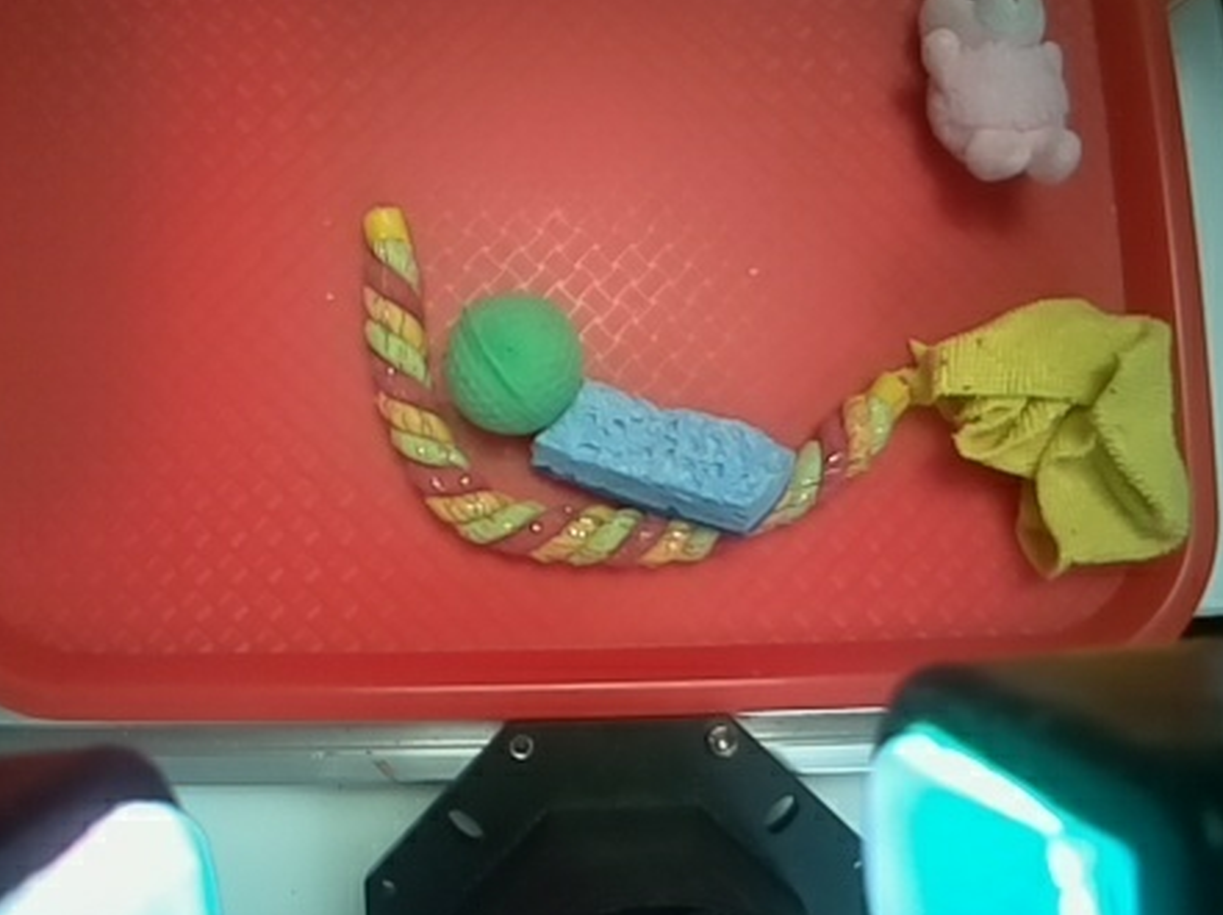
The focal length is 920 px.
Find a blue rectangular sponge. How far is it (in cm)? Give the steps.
Location: (664, 464)
Opposite edges: (556, 424), (782, 492)
Apparent size = √((782 - 556)² + (492 - 424)²) = 236 px
Physical size ≈ 6.9 cm
Depth = focal length × physical size / apparent size = 920 × 6.9 / 236 = 26.9 cm
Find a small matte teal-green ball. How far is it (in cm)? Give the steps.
Location: (514, 364)
Opposite edges: (514, 295), (514, 436)
Apparent size = 436 - 295 = 141 px
Physical size ≈ 4.1 cm
Depth = focal length × physical size / apparent size = 920 × 4.1 / 141 = 26.8 cm
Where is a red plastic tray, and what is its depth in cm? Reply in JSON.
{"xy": [153, 51], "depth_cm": 29.1}
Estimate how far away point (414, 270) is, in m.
0.287
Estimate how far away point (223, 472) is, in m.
0.286
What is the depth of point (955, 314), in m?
0.293
